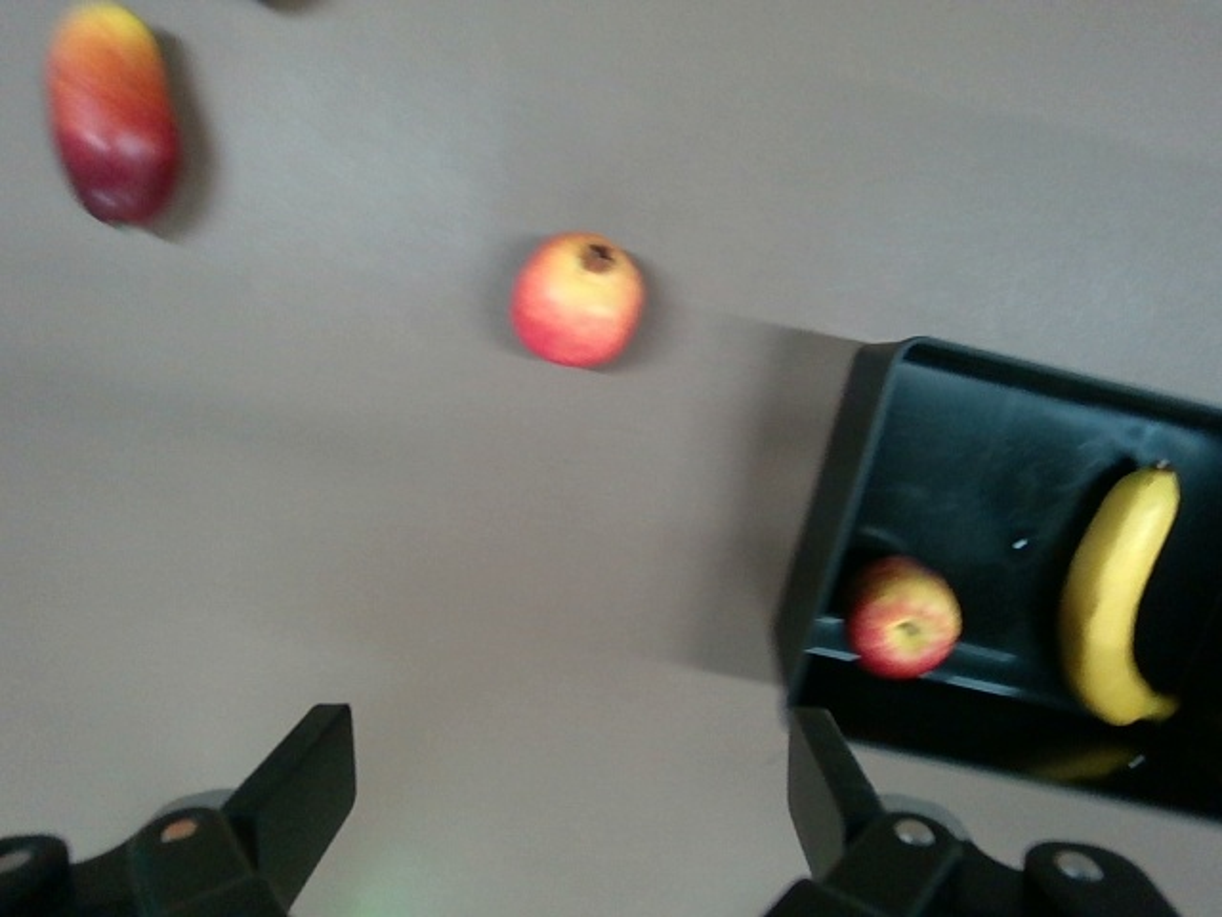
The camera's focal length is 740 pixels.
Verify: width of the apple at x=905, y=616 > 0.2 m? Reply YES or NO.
NO.
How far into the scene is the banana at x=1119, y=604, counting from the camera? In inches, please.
The banana at x=1119, y=604 sits about 18.8 in away.
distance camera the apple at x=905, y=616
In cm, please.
Around 45.8 cm.
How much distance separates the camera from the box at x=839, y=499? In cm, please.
About 43.0 cm from the camera.
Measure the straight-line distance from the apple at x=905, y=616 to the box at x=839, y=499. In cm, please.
Approximately 9.3 cm.
